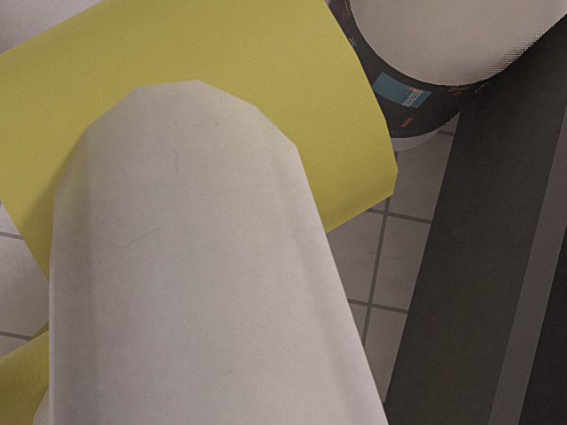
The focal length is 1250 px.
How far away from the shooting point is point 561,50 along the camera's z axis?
51.0cm

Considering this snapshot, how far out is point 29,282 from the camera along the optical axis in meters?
0.664

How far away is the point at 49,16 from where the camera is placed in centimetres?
35.4

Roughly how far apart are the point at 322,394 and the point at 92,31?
149 mm

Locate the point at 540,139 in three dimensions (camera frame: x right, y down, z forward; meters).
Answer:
(0.104, -0.030, 0.501)

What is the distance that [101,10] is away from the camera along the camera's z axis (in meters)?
0.348

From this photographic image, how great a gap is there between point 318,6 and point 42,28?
80mm

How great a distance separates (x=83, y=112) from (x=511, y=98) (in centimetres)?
30.1

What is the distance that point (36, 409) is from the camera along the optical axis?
1.558ft

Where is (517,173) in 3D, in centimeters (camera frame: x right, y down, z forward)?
(9.9, -1.6, 52.3)

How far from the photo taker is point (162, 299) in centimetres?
24.8

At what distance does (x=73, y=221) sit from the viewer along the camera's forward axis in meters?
0.296

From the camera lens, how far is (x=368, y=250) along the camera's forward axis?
0.685 m

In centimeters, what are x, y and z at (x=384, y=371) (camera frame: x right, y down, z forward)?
(5.5, 8.6, 67.6)

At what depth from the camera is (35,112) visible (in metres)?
0.325
